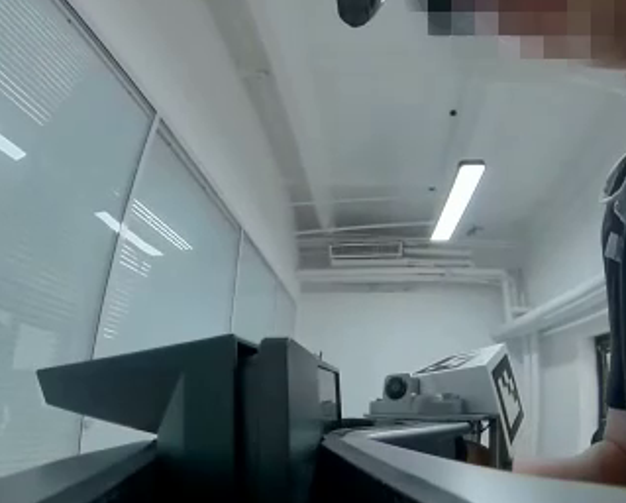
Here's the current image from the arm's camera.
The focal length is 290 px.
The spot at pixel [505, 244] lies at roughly 379.5 cm from the camera.
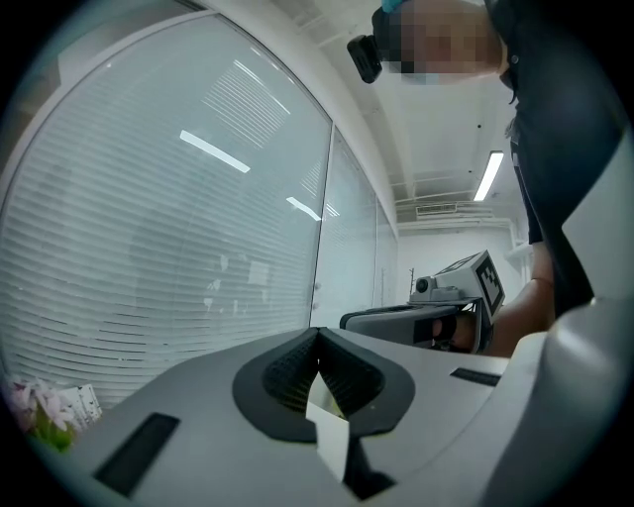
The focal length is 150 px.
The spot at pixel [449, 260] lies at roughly 250.5 cm from the camera.
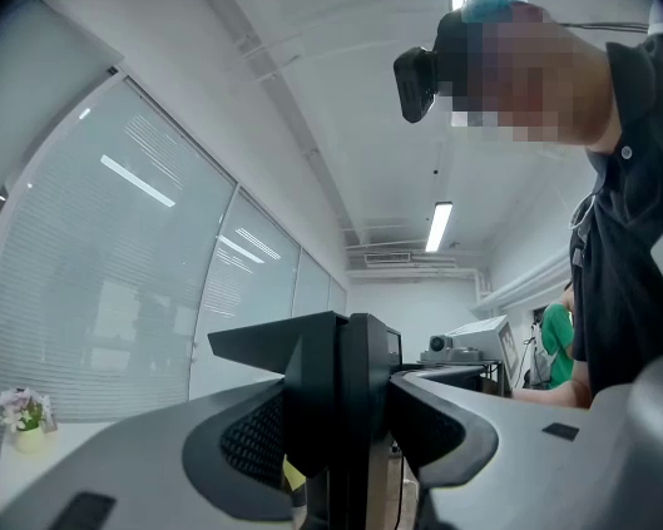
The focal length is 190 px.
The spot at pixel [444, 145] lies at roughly 190.7 cm from the camera.
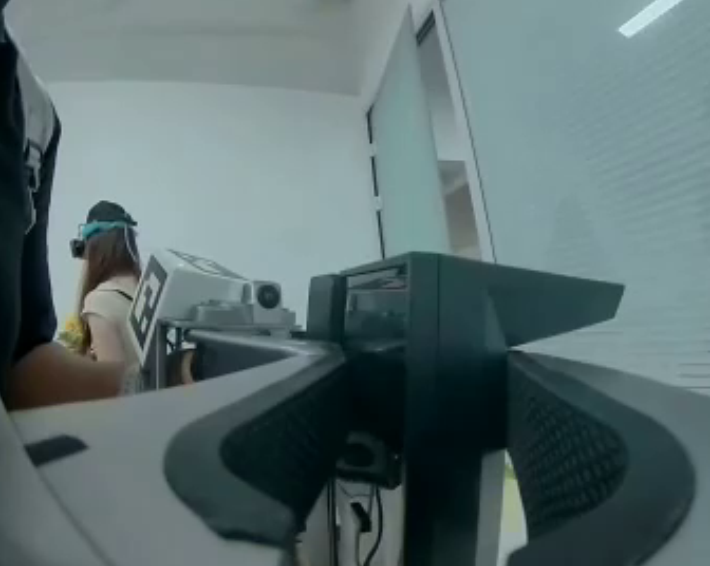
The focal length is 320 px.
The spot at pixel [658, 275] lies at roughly 45.6 cm from the camera.
